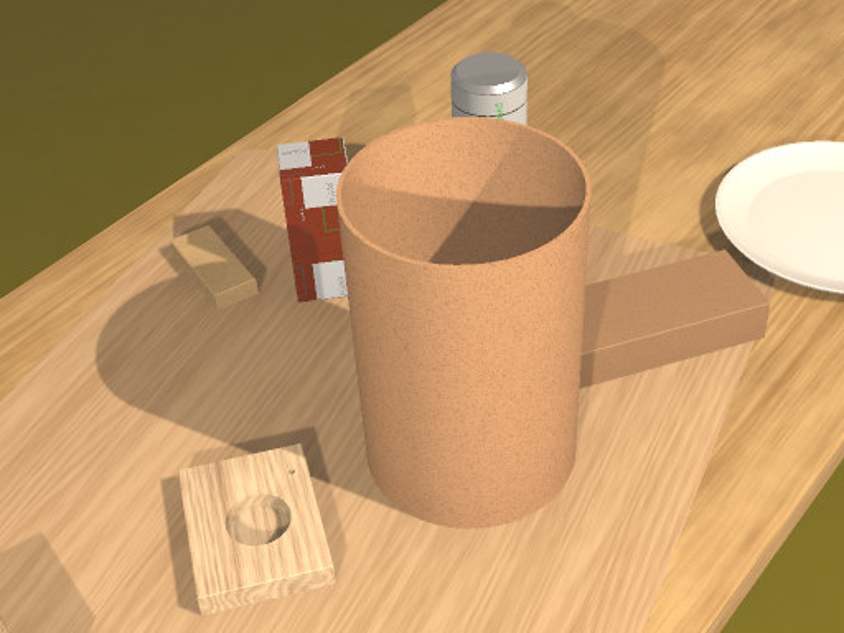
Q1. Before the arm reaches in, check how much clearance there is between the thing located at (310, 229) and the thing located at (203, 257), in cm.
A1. 2.7cm

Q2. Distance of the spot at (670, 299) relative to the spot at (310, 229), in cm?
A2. 24.6cm

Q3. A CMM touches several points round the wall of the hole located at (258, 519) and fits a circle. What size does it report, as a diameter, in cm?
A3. 3.9cm

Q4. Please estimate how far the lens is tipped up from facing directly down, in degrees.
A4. 48 degrees

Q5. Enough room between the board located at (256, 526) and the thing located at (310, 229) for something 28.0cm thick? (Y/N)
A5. N

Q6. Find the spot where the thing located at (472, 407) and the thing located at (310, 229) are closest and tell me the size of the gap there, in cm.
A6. 10.0cm

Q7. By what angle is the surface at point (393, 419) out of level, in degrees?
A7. 90 degrees

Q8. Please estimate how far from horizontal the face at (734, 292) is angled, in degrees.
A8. 0 degrees

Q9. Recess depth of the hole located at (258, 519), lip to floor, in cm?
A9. 1.2cm

